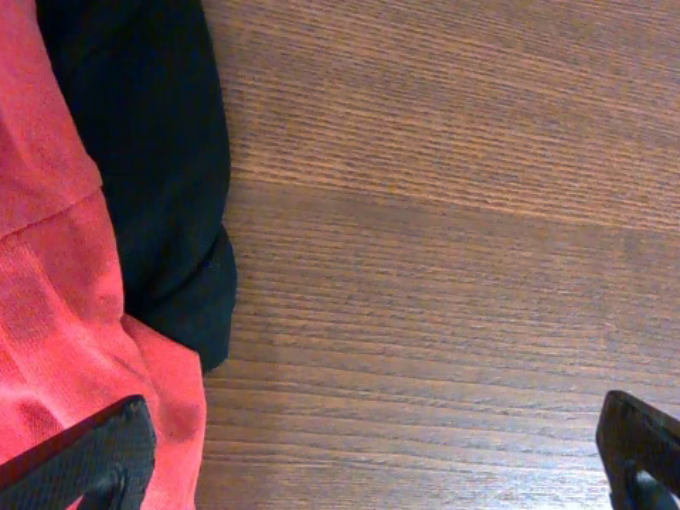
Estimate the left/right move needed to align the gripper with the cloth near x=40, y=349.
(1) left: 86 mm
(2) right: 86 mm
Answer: 1
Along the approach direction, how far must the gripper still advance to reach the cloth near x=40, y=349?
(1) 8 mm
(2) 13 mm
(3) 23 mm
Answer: 3
